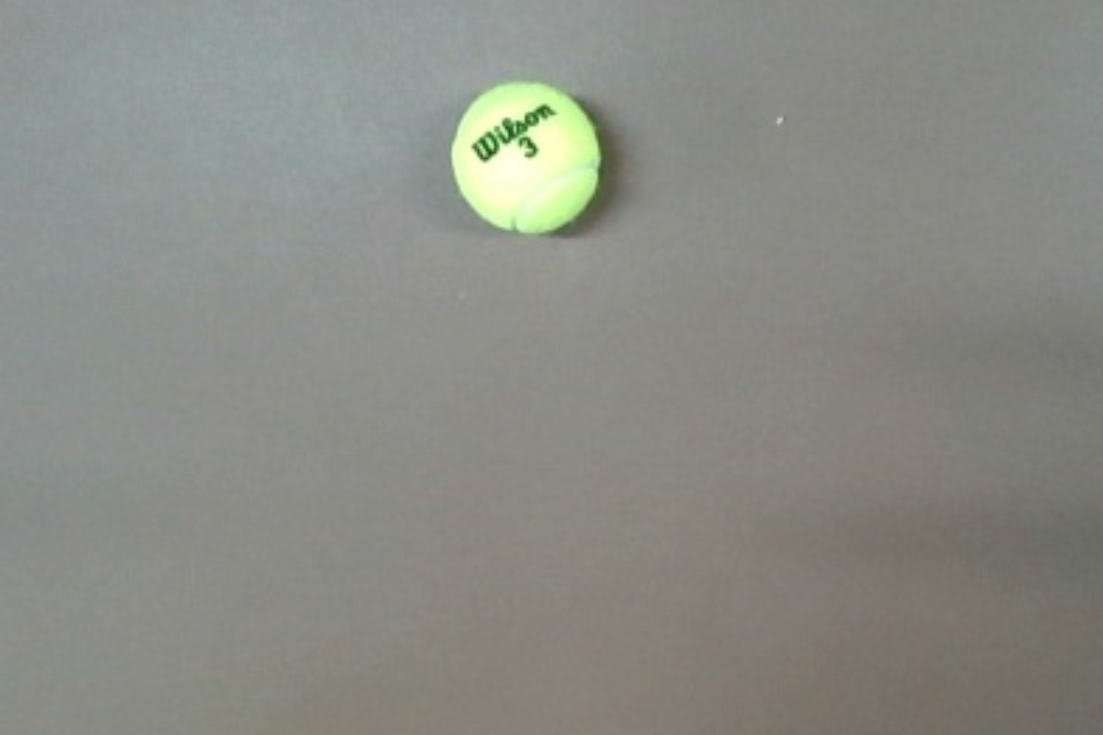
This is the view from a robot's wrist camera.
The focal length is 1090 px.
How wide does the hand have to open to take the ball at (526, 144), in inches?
2.7 inches
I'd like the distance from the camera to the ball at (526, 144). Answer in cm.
49.0 centimetres
